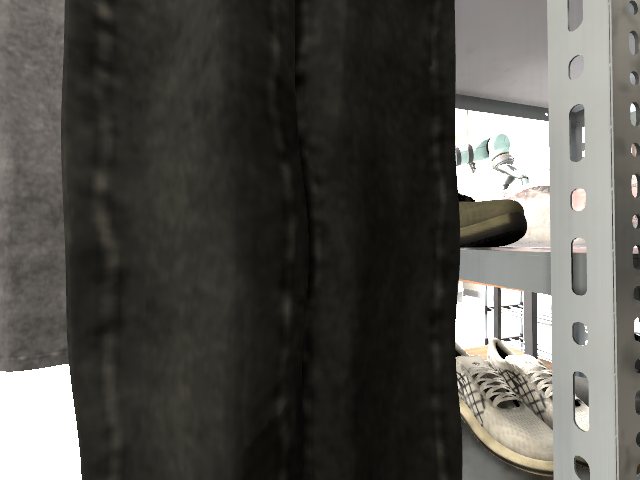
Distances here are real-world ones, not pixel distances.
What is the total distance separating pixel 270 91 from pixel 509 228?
1.001ft

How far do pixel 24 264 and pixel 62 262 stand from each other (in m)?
0.052

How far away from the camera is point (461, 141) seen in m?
4.207

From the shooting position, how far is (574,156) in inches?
27.47

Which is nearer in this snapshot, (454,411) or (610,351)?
(610,351)

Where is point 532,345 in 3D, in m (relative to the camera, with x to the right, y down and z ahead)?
(0.651, 0.323, 0.792)

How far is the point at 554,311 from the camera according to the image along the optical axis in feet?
0.686

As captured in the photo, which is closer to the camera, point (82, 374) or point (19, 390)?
point (82, 374)

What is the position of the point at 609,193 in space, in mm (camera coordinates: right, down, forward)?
(198, -32, 176)

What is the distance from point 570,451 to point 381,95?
0.339 meters

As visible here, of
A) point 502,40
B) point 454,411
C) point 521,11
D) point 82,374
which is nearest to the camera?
point 82,374

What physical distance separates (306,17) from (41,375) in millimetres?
2527

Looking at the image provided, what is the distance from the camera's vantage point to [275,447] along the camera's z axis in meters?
0.208

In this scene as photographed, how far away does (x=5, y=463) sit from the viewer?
100.0cm

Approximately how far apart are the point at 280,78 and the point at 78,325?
0.826 ft

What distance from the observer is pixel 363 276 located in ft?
0.781

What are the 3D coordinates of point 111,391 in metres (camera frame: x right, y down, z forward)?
(-0.165, 0.120, 0.204)

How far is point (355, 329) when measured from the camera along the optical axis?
237mm

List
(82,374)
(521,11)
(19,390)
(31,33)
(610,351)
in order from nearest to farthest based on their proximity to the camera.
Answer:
1. (610,351)
2. (82,374)
3. (521,11)
4. (31,33)
5. (19,390)

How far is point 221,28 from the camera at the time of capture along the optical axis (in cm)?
19.7

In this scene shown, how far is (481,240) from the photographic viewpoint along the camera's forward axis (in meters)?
0.331

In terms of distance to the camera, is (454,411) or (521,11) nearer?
(454,411)

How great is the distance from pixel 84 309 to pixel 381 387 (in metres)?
0.263
